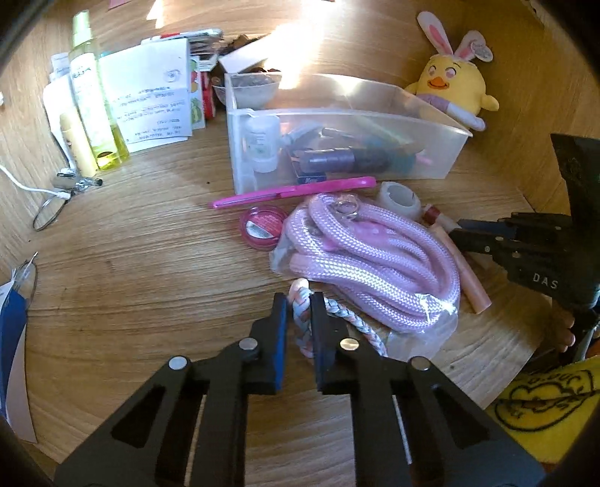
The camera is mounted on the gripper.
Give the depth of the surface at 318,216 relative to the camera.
About 0.141 m.
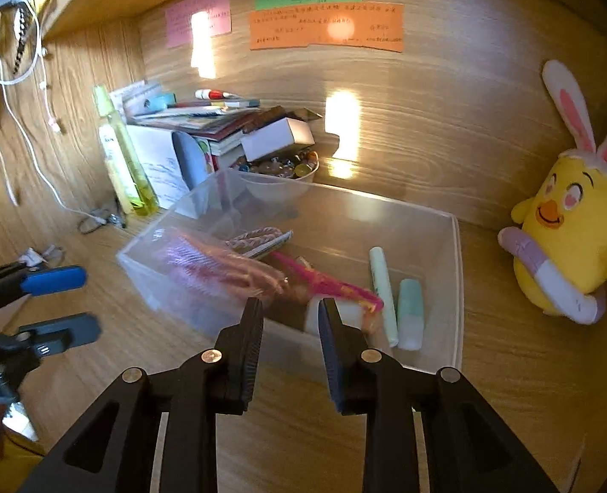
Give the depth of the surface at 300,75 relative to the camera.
About 0.298 m.
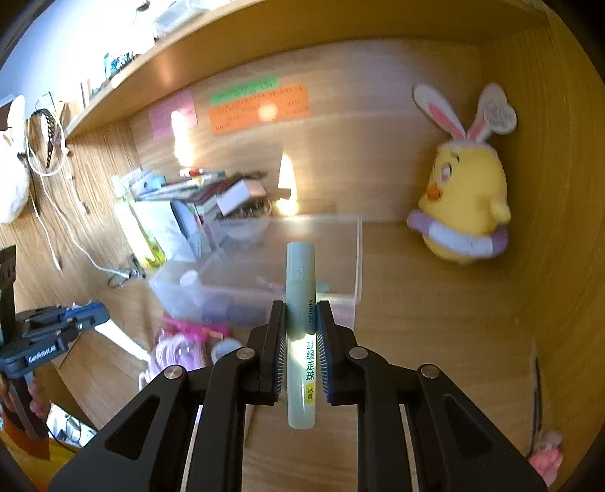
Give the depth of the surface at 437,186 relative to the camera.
About 0.269 m.
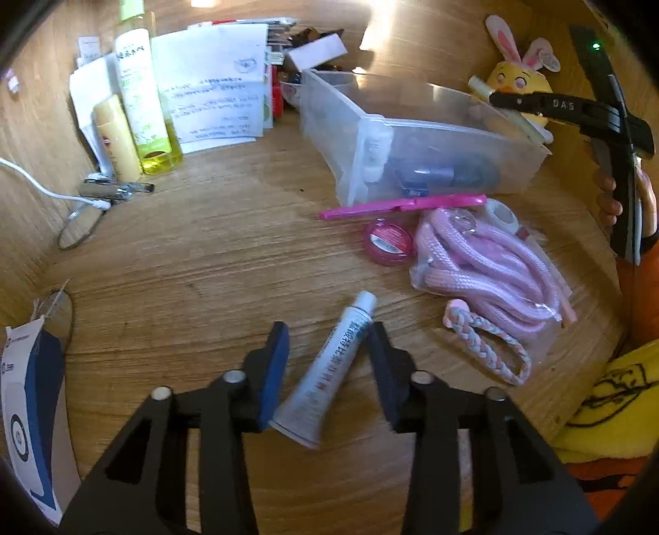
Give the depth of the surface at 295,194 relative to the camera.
About 0.195 m.
